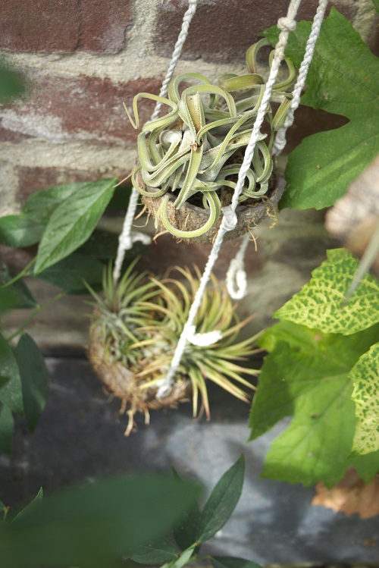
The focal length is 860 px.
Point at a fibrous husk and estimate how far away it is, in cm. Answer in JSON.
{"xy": [202, 215], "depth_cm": 61.2}
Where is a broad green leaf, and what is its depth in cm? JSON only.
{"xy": [32, 379], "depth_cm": 78.2}
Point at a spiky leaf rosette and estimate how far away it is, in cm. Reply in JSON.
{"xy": [155, 338], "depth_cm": 79.2}
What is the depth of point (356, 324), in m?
0.68
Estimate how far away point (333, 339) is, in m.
0.77
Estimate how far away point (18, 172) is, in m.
0.74
